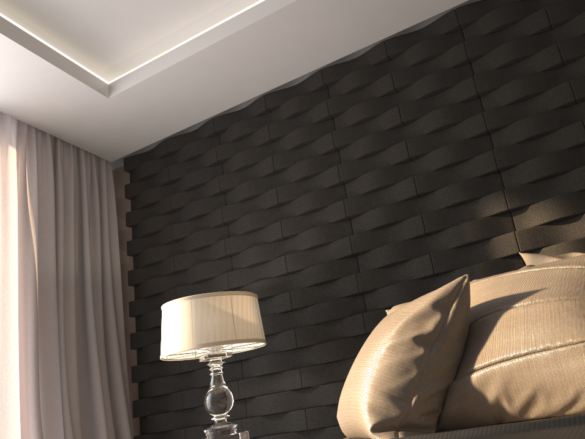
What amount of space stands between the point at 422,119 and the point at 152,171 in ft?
6.13

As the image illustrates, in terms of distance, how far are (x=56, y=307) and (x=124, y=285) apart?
0.64 meters

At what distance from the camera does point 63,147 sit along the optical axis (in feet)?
11.7

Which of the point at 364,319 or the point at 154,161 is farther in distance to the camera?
the point at 154,161

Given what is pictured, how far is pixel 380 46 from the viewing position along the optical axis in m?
2.87

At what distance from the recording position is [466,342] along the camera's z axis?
1437 millimetres

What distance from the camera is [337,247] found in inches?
110

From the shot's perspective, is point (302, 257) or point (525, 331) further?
point (302, 257)

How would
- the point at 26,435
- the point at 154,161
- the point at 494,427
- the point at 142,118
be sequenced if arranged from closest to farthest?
1. the point at 494,427
2. the point at 26,435
3. the point at 142,118
4. the point at 154,161

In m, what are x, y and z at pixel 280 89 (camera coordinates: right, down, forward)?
(-0.07, -0.80, 3.31)

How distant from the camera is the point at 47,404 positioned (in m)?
2.91

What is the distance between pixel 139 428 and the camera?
3400mm

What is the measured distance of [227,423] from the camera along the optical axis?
2.36 m

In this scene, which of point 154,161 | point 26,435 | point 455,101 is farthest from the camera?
point 154,161

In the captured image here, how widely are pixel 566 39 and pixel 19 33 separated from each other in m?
2.54

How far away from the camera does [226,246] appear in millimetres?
3185

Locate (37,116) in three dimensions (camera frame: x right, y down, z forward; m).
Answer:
(-1.44, -0.59, 3.24)

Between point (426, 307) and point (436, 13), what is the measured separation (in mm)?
1881

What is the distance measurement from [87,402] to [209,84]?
190 centimetres

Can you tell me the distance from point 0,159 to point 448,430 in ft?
9.15

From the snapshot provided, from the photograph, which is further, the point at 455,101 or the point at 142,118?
the point at 142,118

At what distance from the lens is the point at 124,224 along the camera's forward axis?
151 inches

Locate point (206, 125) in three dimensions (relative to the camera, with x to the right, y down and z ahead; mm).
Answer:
(-541, -595, 3486)
